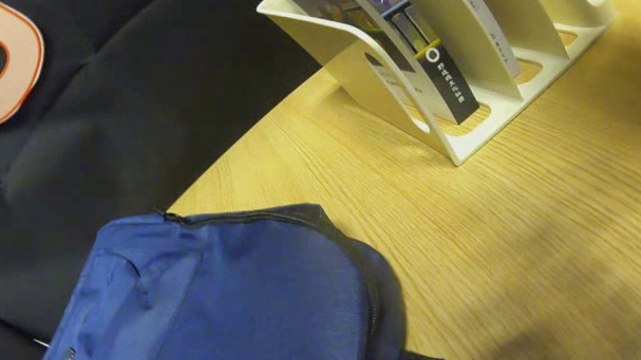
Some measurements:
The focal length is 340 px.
[INFO] point (481, 256) / the black wall cloth at (13, 159) distance: 77.0 centimeters
[INFO] closest to lens, point (32, 291) or point (323, 1): point (323, 1)
[INFO] camera depth of the black wall cloth at (13, 159): 46.9 centimeters
[INFO] camera range to point (412, 311): 20.4 centimeters
[INFO] depth gap point (454, 210) vs point (481, 256): 4.2 centimeters
